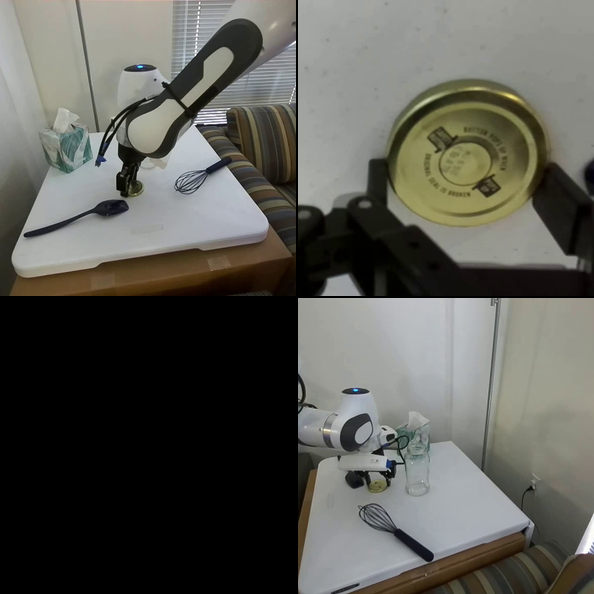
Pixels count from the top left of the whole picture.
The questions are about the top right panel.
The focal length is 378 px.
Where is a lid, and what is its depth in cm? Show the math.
Pixel: (466, 157)
Endpoints: (387, 153), (547, 153)
Span in the image = 547 - 387 = 160 px
Physical span ≈ 6.4 cm
Distance from the camera = focal length · physical span / span in the image = 378 · 6.4 / 160 = 15.1 cm
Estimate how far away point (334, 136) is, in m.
0.161
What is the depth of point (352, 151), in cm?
16.4
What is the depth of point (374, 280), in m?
0.104
